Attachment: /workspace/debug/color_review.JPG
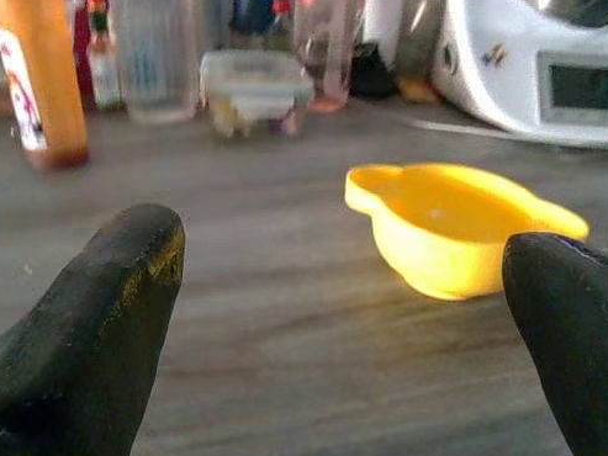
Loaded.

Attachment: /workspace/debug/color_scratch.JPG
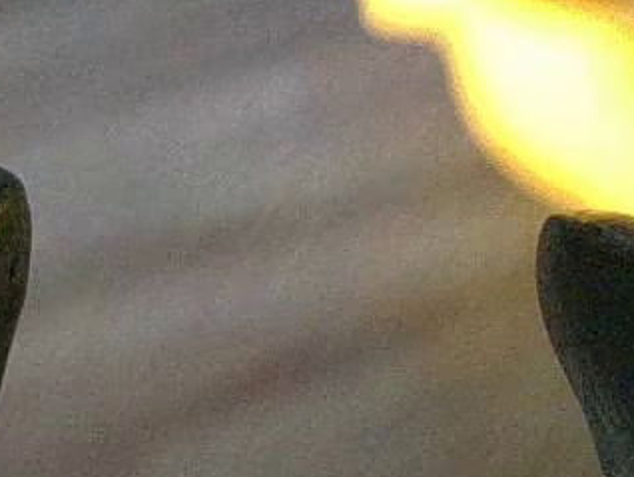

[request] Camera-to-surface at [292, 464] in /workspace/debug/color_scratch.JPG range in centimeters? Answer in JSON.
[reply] {"answer_cm": 13.2}
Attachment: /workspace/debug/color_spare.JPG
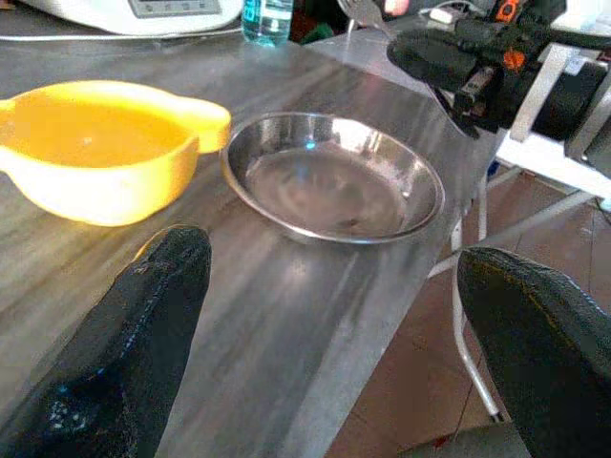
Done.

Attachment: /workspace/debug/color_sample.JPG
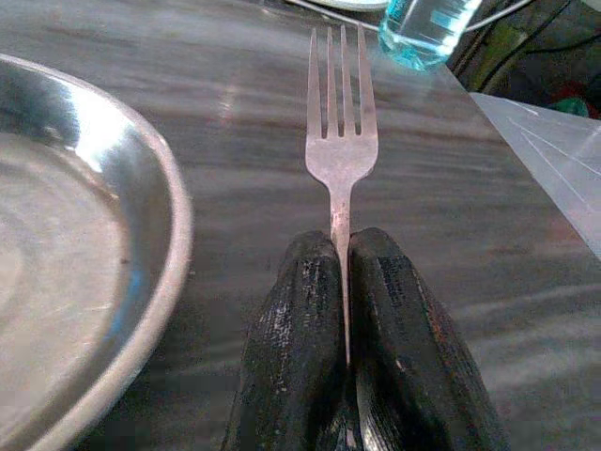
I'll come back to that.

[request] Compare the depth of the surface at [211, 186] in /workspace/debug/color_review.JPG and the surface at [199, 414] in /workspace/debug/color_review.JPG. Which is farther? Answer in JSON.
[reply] {"answer": "surface at [211, 186] in /workspace/debug/color_review.JPG"}
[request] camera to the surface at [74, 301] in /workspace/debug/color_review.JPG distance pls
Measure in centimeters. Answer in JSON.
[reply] {"answer_cm": 6.8}
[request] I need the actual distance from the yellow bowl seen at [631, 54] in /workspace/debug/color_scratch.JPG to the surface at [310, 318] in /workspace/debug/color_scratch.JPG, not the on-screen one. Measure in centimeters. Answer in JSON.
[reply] {"answer_cm": 7.3}
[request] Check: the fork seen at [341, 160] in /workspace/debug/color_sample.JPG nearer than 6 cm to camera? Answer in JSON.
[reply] {"answer": false}
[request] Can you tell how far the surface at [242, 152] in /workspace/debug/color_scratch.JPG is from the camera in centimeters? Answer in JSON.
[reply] {"answer_cm": 20.3}
